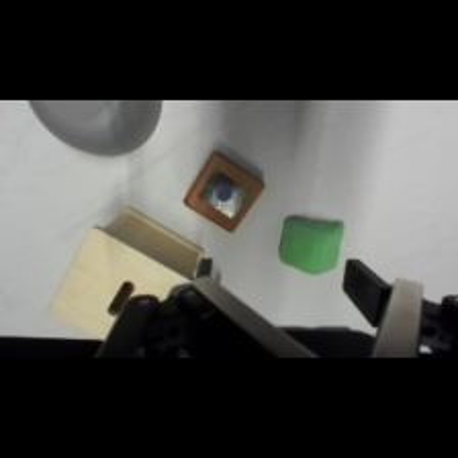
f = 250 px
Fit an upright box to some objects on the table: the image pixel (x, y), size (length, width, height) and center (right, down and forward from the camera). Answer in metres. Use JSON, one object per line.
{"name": "green block", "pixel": [307, 246], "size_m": [0.099, 0.081, 0.046], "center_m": [0.136, 0.026, 0.404]}

